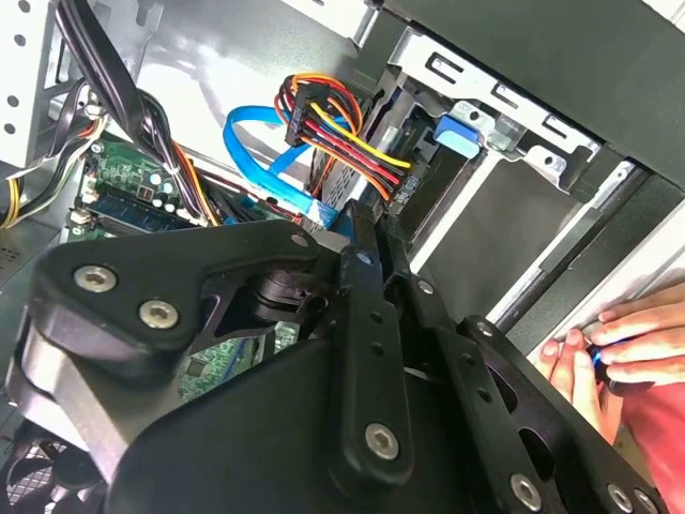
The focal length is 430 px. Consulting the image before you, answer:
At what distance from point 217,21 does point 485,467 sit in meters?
0.293

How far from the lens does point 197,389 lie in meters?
0.424

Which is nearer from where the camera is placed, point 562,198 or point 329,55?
point 562,198

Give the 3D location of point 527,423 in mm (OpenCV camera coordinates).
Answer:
(45, 41, 102)

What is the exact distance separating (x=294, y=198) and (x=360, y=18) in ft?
0.220

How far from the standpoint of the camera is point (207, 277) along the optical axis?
87 mm

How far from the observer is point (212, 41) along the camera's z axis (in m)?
0.277

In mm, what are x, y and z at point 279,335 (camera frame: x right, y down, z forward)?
(-56, 75, 388)

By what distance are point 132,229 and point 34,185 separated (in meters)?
0.087

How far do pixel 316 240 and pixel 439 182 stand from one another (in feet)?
0.215

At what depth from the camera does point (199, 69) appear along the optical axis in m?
0.286

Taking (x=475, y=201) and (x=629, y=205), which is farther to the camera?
(x=475, y=201)

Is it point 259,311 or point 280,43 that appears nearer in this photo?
point 259,311

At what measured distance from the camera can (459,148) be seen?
0.155 metres

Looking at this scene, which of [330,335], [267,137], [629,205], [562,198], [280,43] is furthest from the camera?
[267,137]

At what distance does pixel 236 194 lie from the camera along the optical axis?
0.905 feet

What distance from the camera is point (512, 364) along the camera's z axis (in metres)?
0.111

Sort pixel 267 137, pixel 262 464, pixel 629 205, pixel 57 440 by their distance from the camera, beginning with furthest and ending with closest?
pixel 57 440, pixel 267 137, pixel 629 205, pixel 262 464

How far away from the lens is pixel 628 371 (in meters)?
0.382

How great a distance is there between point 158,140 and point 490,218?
19.6 centimetres

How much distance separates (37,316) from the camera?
66 mm

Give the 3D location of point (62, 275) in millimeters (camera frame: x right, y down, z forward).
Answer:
(-46, 4, 69)

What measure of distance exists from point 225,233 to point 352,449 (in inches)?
2.35
